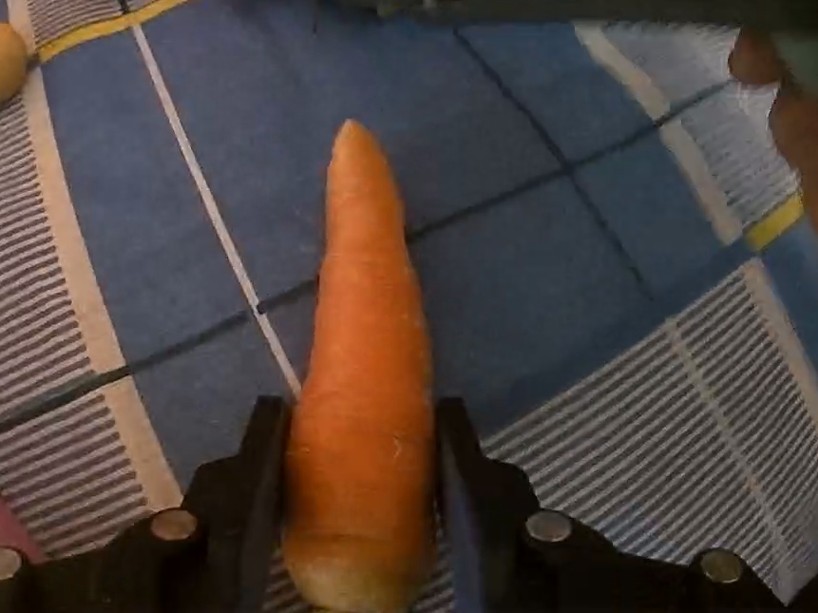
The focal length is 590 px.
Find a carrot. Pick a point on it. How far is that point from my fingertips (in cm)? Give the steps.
Where the fingertips would meet: pixel (355, 412), depth ≈ 13.1 cm
Carrot: pixel (359, 535), depth ≈ 9.4 cm
Forward = object depth − fingertip depth = 9.4 − 13.1 = -3.7 cm
Right of the fingertips ≈ 0.1 cm
Down from the fingertips ≈ 1.3 cm
Total distance = √(forward² + right² + down²) = √((-3.7)² + 0.1² + 1.3²) = 3.9 cm
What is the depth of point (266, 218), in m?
0.14
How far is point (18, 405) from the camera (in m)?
0.12
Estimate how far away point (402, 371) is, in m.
0.11
